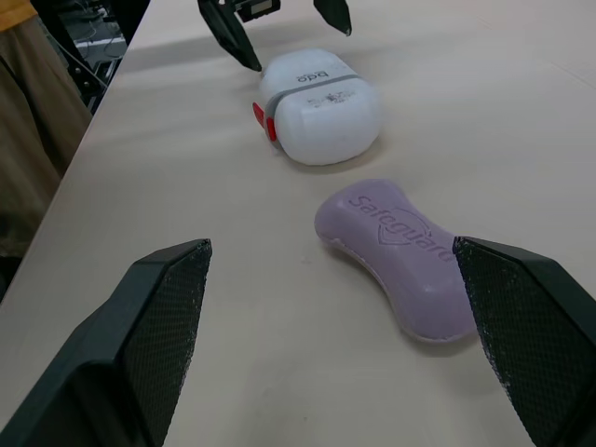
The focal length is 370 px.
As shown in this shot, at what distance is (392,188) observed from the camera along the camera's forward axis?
17.4cm

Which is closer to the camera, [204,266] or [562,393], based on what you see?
[562,393]

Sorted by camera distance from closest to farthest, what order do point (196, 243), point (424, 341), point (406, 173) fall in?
point (196, 243) → point (424, 341) → point (406, 173)

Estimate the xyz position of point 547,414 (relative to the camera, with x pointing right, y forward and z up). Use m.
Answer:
(0.046, 0.066, -0.035)

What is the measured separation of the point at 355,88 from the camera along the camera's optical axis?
0.223 m

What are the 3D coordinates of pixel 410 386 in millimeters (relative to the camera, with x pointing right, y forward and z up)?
(38, 126, -57)

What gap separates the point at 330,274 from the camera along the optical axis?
0.169m

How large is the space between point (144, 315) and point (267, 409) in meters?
0.076

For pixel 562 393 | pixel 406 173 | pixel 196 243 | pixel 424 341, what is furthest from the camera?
pixel 406 173

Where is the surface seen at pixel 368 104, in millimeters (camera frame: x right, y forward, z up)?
(40, 215, 71)

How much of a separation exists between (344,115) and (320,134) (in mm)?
17

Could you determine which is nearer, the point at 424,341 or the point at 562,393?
the point at 562,393

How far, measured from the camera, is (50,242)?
8.30 inches

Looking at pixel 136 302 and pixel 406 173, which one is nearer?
pixel 136 302

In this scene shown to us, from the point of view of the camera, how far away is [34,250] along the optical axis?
0.207 metres

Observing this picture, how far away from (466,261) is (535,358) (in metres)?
0.032

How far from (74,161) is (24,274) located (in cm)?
12.3

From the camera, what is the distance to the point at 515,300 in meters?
0.075

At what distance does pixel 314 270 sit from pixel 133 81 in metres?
0.337

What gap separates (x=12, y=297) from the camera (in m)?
0.180

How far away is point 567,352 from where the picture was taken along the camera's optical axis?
0.200 ft

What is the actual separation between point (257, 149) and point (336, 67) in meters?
0.079

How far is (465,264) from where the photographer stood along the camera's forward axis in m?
0.097
